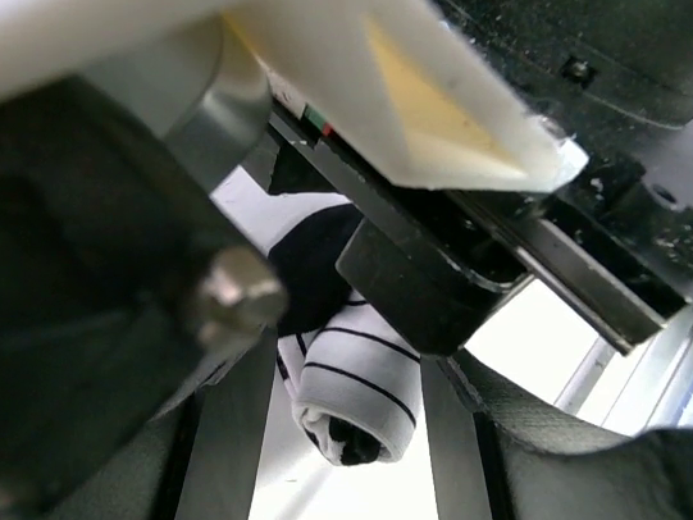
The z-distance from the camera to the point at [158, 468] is 68 mm.
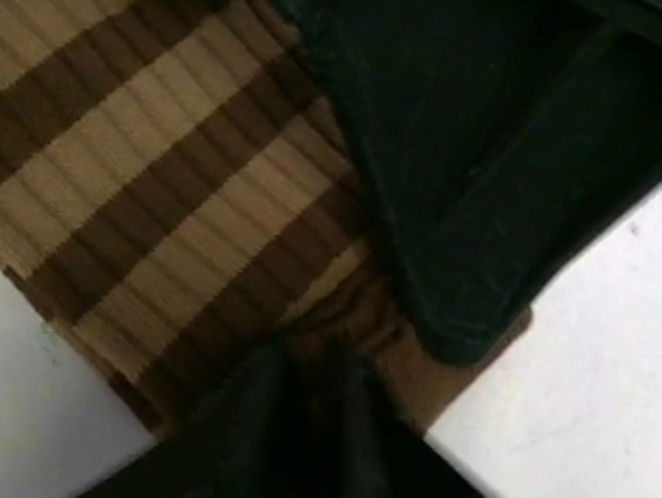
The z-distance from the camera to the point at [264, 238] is 157 mm.
